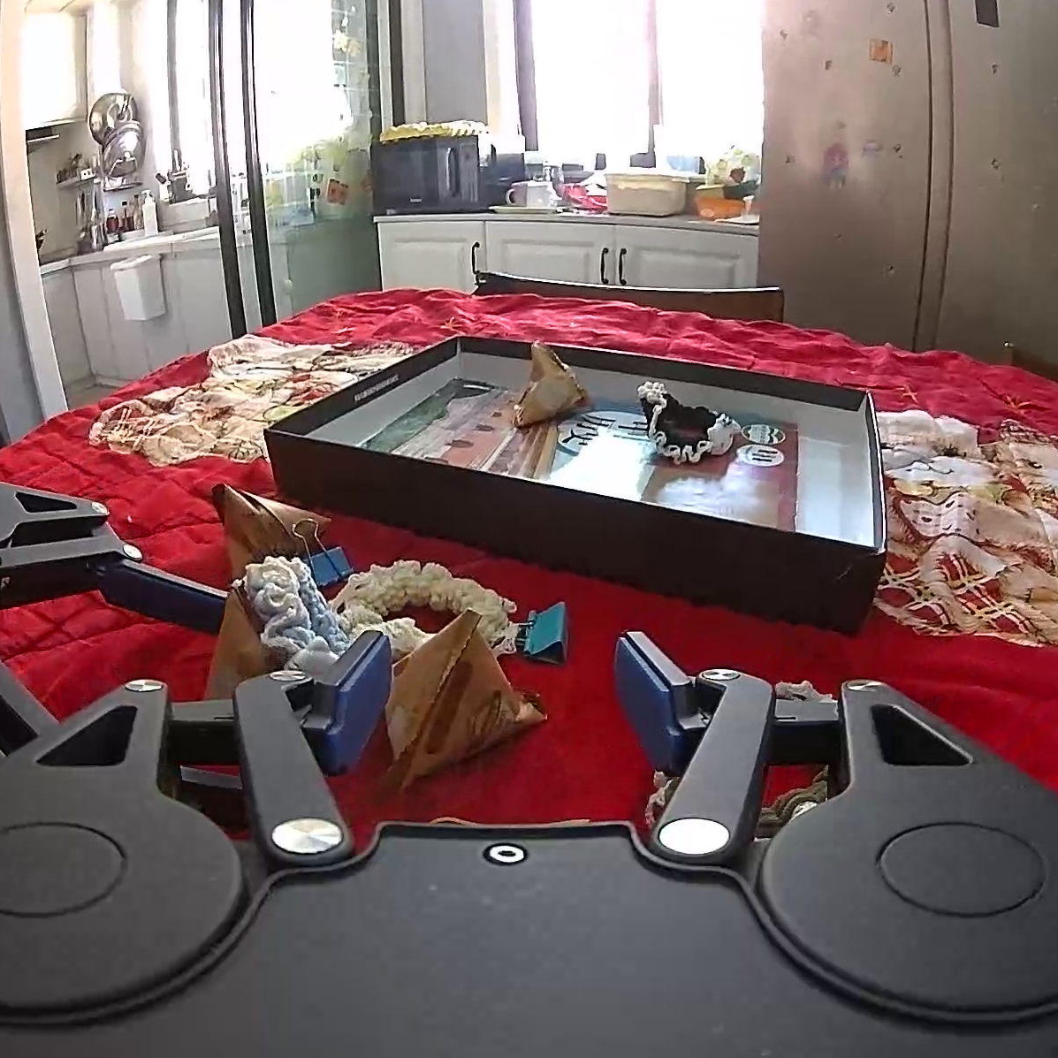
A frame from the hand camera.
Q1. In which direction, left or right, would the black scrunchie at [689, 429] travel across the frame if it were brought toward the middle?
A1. left

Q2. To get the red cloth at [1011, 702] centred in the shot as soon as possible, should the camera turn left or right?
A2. right

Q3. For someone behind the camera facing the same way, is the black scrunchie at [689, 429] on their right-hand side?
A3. yes

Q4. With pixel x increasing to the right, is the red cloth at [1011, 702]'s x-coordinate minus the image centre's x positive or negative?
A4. positive

